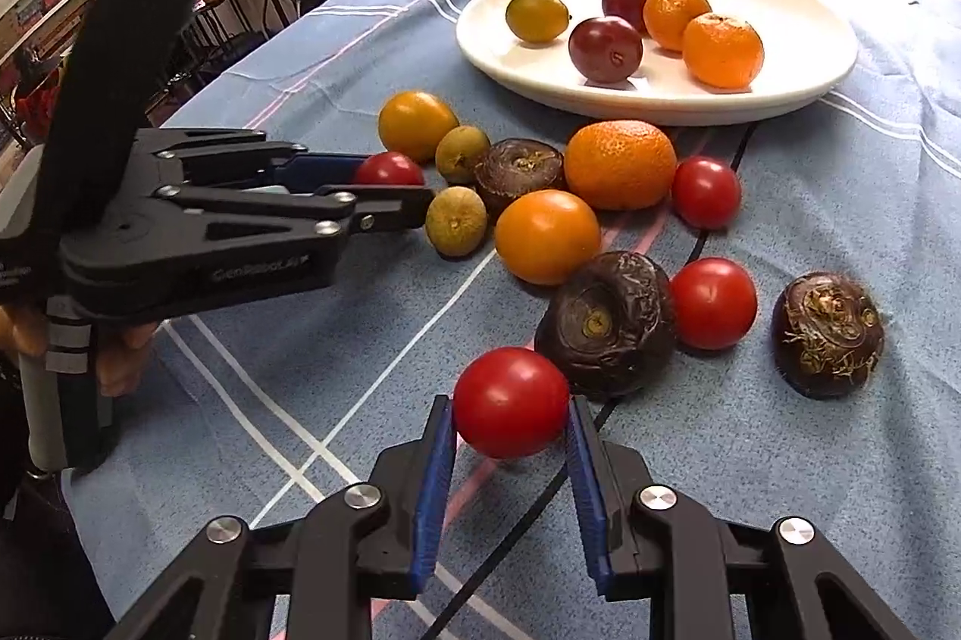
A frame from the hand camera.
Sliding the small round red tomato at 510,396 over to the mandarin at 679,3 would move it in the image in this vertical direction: up.
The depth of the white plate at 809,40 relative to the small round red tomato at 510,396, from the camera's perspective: farther.
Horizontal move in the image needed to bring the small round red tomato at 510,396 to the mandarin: right.
